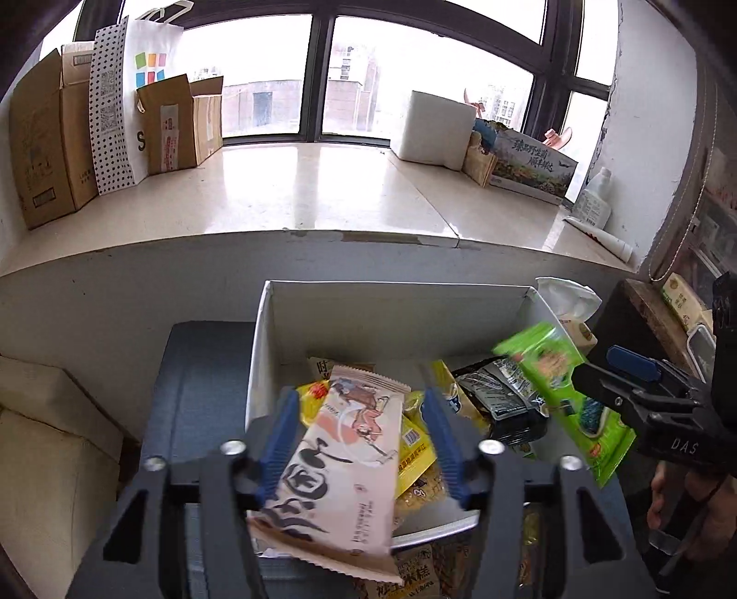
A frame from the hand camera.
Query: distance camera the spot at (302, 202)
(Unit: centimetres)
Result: It's about 33.9 centimetres away.
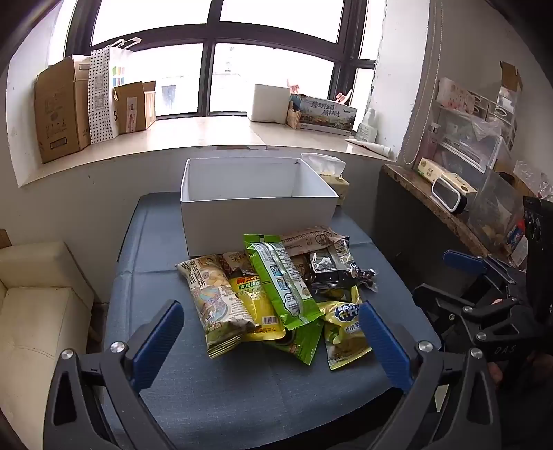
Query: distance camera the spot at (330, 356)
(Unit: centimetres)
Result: It's about 27.0 centimetres away.
